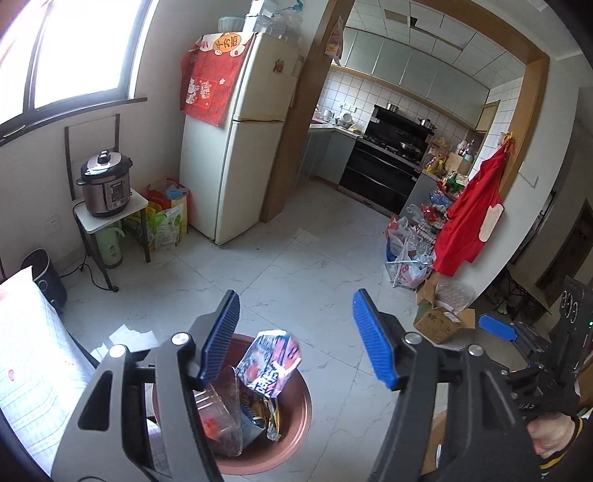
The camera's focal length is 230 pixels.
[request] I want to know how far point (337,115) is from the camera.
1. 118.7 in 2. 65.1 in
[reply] 1
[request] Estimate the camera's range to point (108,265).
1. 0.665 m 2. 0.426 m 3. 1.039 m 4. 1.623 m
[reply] 3
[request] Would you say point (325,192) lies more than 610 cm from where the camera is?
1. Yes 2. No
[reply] 2
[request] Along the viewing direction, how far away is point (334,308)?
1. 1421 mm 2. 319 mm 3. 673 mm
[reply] 1
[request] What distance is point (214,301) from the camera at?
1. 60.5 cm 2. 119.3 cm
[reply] 2
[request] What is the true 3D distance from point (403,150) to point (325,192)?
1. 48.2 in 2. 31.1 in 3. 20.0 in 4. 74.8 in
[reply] 1
